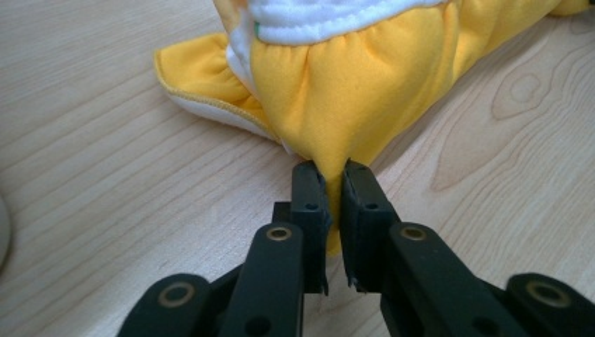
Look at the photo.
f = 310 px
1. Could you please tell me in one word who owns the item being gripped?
Unknown
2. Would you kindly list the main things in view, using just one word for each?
Fabric, gripper, tabletop
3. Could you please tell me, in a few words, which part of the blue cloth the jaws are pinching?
The cloth is yellow, not blue; its gathered lower edge.
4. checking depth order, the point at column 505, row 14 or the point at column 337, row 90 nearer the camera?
That's the point at column 337, row 90.
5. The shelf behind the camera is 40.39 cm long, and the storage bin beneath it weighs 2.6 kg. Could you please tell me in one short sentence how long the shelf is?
The shelf is 40.39 cm long.
